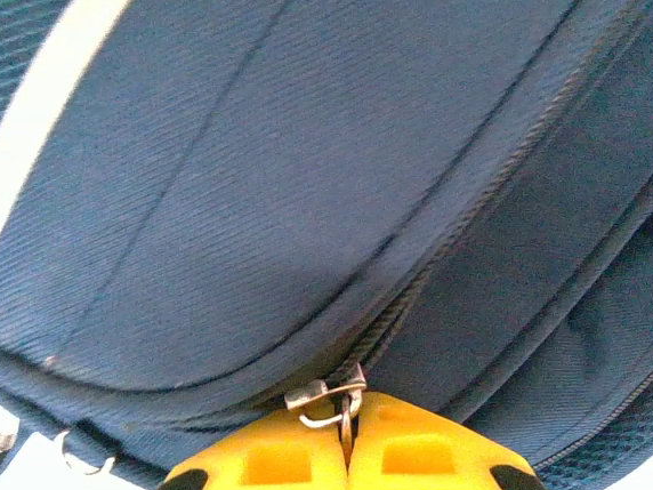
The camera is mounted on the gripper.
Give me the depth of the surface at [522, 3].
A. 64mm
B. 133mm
A
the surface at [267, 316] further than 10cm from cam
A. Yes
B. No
B
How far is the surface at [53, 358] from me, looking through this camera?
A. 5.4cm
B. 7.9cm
B
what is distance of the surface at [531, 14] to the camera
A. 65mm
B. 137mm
A
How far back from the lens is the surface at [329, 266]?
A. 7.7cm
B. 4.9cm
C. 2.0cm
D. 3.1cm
A
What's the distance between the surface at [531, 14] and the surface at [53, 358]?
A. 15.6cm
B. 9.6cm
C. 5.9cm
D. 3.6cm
B
